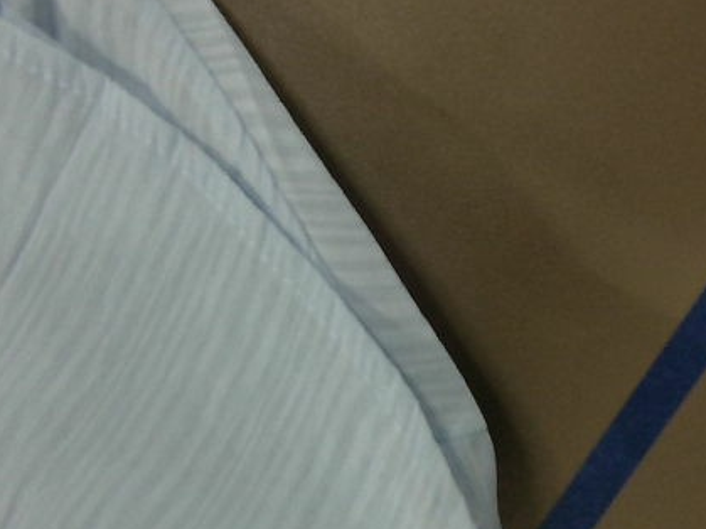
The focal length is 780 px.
Distance of the point at column 106, row 282 from the lens? Round it.
~8 in
How far off is the point at column 356, row 58 from whoever took this picture? Round it.
~7 in
The point at column 37, row 263 is how far from the point at column 54, row 470? Round it.
~2 in
At what distance from the camera does the point at column 477, row 73 appear? Round it.
~7 in
Find the distance between the point at column 191, row 17 and the camera. Round it.
~7 in
At what distance from the camera does the point at column 379, row 430 appear? Round it.
~7 in
Depth of the point at column 54, row 470 from the viewer? Round it.
~8 in
Along the viewing direction, how far away is the point at column 37, row 263? Round it.
~8 in
